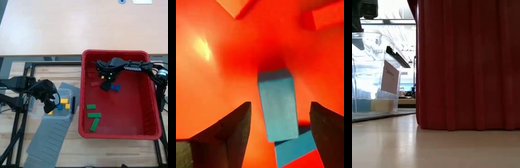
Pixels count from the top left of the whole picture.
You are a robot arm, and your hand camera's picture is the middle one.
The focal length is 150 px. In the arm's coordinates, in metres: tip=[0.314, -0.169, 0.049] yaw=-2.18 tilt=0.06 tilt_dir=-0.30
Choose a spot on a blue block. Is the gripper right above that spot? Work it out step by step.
Blue block: pixel (277, 103)
Going straight down, the gripper lands at: (281, 97)
Offset right in the picture ≈ -0.003 m
Offset up in the picture ≈ -0.006 m
Picture right, in the arm's axes = (cos(yaw), sin(yaw)) = (cos(-2.18), sin(-2.18)) = (-0.572, -0.820)
Picture up, in the arm's axes = (-sin(yaw), cos(yaw)) = (0.820, -0.572)
Move = offset right × picture right + offset up × picture up = -0.003 × (-0.572, -0.820) + (-0.006) × (0.820, -0.572) = (-0.003, 0.006) m
Target = tip + move = (0.314, -0.169) + (-0.003, 0.006) = (0.311, -0.163) m
Distance to move = √((-0.003)² + 0.006²) = 0.007 m
Lined up (within 0.02 m)? 0.007 < 0.02, so yes
